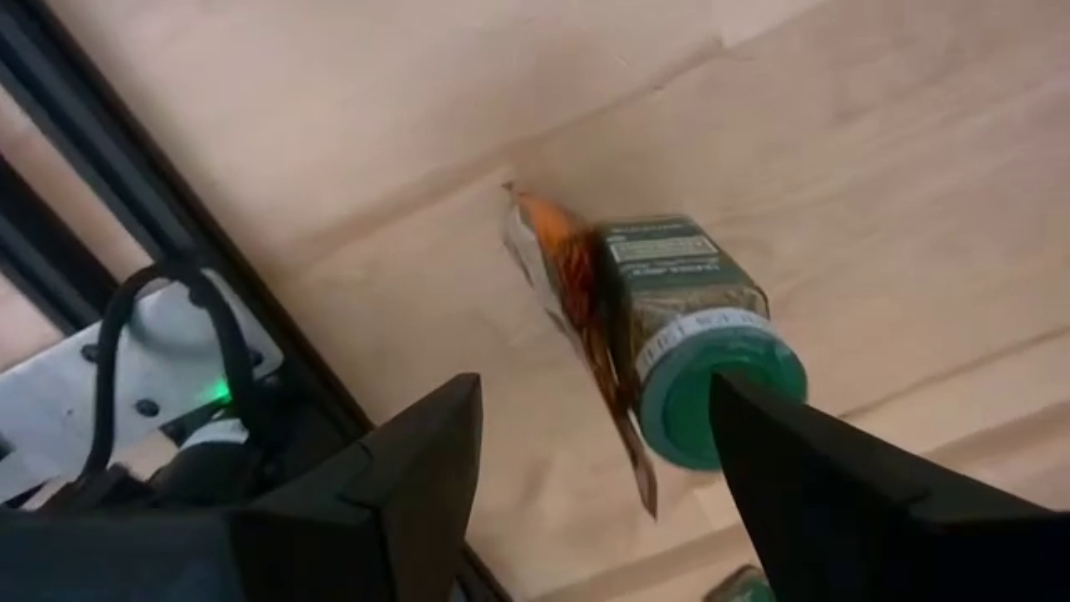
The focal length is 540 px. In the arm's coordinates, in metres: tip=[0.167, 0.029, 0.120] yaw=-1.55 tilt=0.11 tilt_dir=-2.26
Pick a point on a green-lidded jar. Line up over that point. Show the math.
Green-lidded jar: at (686, 306)
Where the gripper would land: (539, 227)
Error right in the image ≈ 0.034 m
Error up in the image ≈ 0.000 m
Image right, in the arm's axes = (cos(yaw), sin(yaw)) = (cos(-1.55), sin(-1.55)) = (0.021, -1.000)
Image up, in the arm's axes = (-sin(yaw), cos(yaw)) = (1.000, 0.021)
Move = error right * image right + error up * image up = 0.034 * (0.021, -1.000) + 0.000 * (1.000, 0.021) = (0.001, -0.034) m
Target = tip + move = (0.167, 0.029) + (0.001, -0.034) = (0.168, -0.005) m
Distance to move = sqrt(0.001^2 + (-0.034)^2) = 0.034 m
Lined up before the move (within 0.02 m)? 0.034 >= 0.02, so no
